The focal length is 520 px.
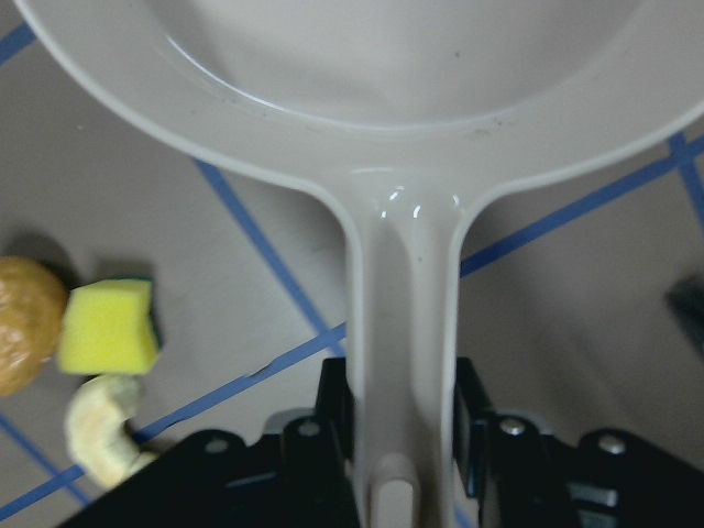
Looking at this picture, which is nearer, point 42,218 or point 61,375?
point 42,218

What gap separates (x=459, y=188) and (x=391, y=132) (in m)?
0.052

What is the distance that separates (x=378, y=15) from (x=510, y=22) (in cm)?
4.6

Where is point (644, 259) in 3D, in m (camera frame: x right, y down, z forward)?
(0.158, -0.002, 0.286)

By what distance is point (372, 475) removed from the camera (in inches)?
5.71

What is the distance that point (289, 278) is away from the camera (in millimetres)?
295

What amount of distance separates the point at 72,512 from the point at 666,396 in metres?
0.395

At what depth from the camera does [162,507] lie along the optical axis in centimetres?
8.5

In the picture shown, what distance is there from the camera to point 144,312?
297 millimetres

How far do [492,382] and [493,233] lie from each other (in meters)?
0.094

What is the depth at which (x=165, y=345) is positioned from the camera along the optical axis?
310mm

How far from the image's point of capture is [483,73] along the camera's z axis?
0.181 metres

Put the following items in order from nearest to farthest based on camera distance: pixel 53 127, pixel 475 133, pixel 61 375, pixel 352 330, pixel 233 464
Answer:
pixel 233 464, pixel 352 330, pixel 475 133, pixel 53 127, pixel 61 375

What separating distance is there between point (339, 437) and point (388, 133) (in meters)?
0.108

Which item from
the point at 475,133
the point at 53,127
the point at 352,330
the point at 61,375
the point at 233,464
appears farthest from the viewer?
the point at 61,375

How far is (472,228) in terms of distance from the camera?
284mm

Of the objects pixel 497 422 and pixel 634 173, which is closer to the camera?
pixel 497 422

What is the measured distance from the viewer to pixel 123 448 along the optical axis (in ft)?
1.071

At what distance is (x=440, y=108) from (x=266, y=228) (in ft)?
0.442

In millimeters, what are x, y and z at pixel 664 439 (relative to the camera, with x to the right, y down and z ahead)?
(192, 112, 324)

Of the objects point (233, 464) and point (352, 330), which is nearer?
point (233, 464)

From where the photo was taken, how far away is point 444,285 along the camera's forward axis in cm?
13.9

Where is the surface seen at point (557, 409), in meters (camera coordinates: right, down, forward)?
(0.121, 0.092, 0.318)
